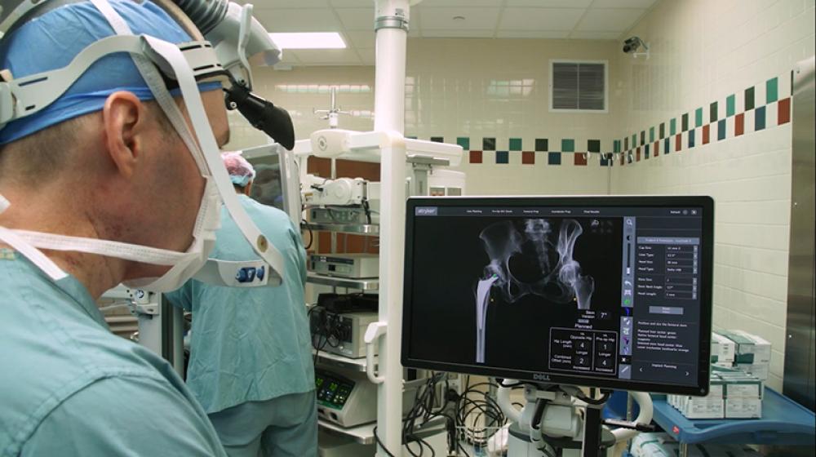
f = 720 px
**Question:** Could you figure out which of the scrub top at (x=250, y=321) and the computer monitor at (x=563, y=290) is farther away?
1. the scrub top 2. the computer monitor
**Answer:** 1

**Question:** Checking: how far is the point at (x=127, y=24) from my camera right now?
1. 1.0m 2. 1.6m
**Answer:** 1

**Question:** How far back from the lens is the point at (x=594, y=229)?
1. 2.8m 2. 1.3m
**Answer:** 2

